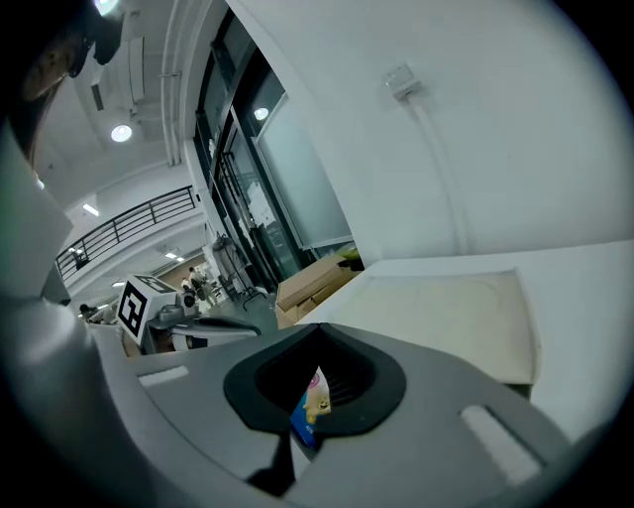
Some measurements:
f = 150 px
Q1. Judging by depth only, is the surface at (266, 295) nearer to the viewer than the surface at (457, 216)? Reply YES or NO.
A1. NO

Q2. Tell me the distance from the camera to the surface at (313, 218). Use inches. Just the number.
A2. 47.5

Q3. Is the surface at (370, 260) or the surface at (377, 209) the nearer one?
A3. surface at (377, 209)

